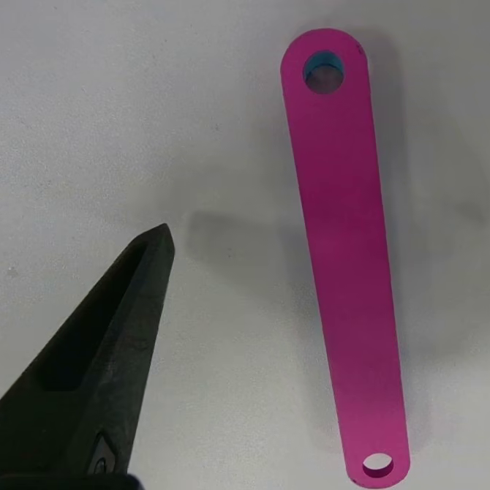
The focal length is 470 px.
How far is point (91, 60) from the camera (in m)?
0.116
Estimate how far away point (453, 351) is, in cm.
14.5
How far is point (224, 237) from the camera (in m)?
0.131
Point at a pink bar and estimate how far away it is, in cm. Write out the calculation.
Pixel: (332, 134)
Endpoints: (311, 263), (387, 254)
Size in the image = √((387 - 311)² + (263 - 254)²) = 77 px
Actual size ≈ 1.9 cm
Depth = focal length · actual size / size in the image = 470 · 1.9 / 77 = 11.6 cm
